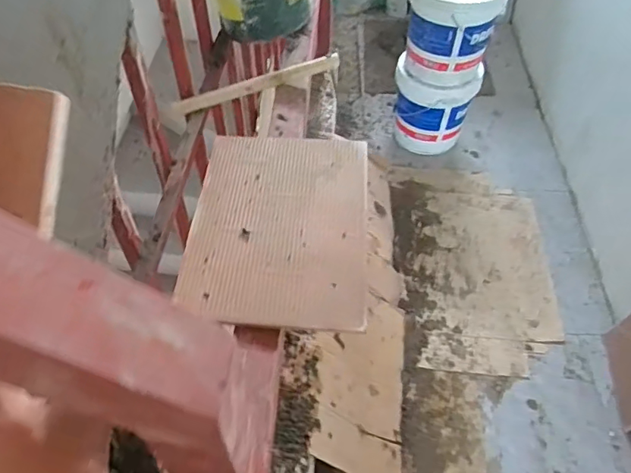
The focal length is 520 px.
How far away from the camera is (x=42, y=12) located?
37.4 centimetres

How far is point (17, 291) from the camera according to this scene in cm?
20.1

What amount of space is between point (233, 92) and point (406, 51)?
1295 millimetres

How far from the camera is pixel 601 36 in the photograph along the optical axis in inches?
79.95

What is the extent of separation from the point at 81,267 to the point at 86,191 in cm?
27.8

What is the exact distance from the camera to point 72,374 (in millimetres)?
215

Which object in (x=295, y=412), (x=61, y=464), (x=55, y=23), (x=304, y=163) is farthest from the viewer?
(x=295, y=412)

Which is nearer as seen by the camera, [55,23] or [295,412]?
[55,23]

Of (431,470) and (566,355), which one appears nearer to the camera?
(431,470)

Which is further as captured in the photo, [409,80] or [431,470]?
[409,80]

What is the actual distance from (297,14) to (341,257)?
1.713 ft

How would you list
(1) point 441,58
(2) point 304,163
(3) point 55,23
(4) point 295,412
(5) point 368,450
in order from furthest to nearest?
1. (1) point 441,58
2. (5) point 368,450
3. (4) point 295,412
4. (2) point 304,163
5. (3) point 55,23

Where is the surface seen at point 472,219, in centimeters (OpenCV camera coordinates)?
(56.2, -6.1, 188.6)

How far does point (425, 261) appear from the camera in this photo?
1798 millimetres

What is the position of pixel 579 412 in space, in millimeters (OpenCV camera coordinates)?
(730, 489, 1475)

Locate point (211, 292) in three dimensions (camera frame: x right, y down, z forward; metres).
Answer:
(-0.114, 0.062, 0.559)

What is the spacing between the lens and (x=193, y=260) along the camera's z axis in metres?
0.58

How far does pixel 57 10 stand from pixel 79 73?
0.06 m

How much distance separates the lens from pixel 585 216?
1869 millimetres

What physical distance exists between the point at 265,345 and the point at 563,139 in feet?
6.33

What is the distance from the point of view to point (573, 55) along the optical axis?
7.037ft

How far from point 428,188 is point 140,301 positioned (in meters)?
1.87

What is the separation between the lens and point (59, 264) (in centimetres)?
21.9
